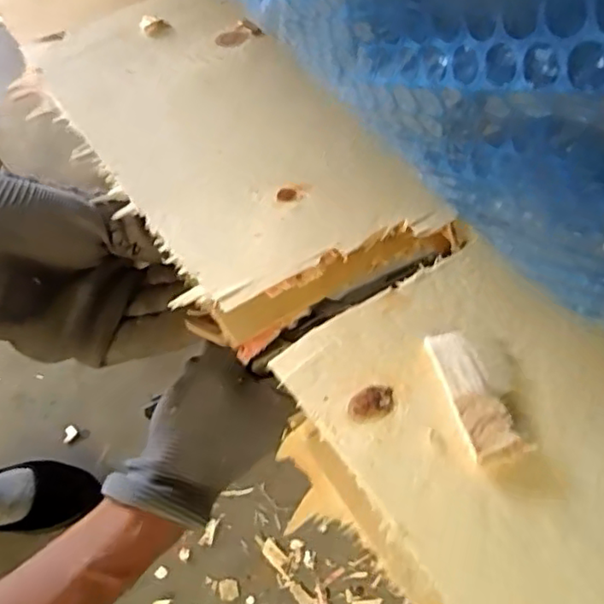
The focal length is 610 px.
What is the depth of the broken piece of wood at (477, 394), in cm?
20.6
